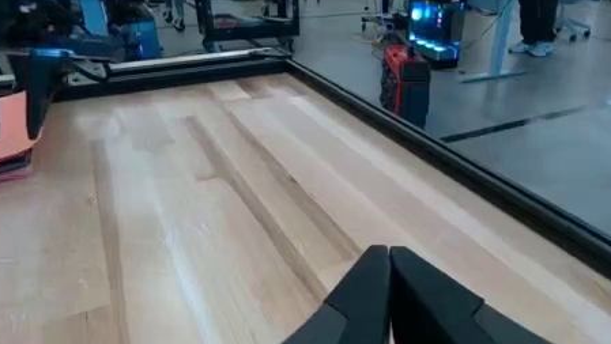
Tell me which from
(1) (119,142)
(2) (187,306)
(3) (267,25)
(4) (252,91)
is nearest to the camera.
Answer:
(2) (187,306)

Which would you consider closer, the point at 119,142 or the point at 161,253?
the point at 161,253

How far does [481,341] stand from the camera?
58mm

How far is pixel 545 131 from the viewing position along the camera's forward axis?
7.347 ft

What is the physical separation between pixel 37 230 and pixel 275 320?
0.219m

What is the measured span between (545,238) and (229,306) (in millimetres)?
247

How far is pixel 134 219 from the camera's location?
36.9 centimetres

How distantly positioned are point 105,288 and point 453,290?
0.277 metres

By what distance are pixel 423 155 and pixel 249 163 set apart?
181mm

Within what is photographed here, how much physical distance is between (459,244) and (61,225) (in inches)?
12.28

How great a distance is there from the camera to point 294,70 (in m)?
0.740

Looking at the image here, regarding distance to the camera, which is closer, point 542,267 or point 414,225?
point 542,267

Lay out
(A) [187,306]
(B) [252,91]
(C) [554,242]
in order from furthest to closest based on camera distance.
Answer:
(B) [252,91]
(C) [554,242]
(A) [187,306]

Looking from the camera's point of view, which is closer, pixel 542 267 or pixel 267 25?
pixel 542 267

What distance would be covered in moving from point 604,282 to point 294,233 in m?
0.226

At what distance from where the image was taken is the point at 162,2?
3.689m

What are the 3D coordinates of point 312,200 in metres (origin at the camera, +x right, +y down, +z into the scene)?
(0.007, 0.025, 0.385)

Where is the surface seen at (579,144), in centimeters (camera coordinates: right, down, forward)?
(138.0, -14.0, 210.5)

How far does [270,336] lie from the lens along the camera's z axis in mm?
252

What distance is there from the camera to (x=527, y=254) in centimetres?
31.0

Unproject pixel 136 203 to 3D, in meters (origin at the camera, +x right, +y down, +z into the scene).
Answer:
(-0.143, 0.027, 0.391)

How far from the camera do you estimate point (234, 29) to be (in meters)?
3.264

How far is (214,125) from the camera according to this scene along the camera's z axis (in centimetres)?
54.4
